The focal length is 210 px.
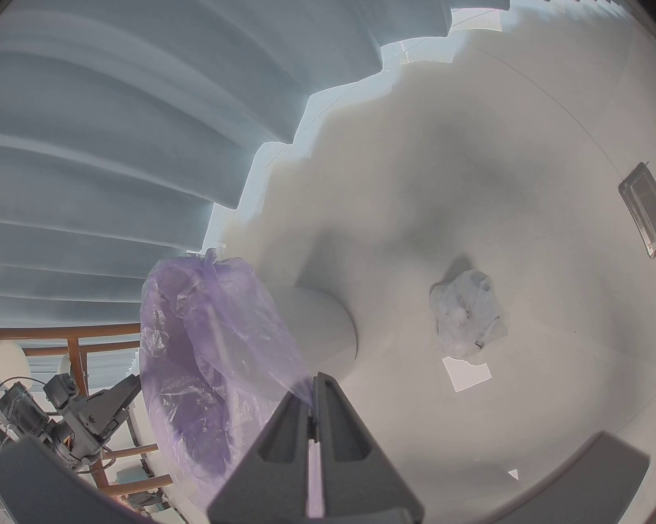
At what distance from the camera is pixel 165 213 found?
1.433 ft

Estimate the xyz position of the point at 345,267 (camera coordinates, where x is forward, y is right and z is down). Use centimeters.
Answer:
(34.0, 2.8, 0.9)

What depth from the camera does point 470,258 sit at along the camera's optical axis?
0.24m

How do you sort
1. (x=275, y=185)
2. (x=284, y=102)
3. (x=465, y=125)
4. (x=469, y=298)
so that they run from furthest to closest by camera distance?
(x=275, y=185) > (x=284, y=102) > (x=465, y=125) > (x=469, y=298)

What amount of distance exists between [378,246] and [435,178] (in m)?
0.13

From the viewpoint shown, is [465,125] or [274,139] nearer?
[465,125]

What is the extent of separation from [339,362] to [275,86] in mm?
492

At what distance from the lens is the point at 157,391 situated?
16.5 centimetres

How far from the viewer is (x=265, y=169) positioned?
47.3 centimetres

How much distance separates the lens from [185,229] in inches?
19.47

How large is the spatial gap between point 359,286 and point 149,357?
300 mm

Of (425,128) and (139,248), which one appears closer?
(425,128)

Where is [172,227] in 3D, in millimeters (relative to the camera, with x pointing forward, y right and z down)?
(463, -409, -99)

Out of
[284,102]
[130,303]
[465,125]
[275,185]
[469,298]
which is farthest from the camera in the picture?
[130,303]

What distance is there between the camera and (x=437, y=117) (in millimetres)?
275

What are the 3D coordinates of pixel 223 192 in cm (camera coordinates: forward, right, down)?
(43.4, -23.8, -16.3)

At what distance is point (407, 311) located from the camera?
281 millimetres

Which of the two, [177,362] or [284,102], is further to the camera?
[284,102]

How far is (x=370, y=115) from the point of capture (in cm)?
33.9

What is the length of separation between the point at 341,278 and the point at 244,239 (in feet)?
0.92

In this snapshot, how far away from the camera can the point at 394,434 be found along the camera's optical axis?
257 millimetres

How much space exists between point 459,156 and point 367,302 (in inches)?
10.15

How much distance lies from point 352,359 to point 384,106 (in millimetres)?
442
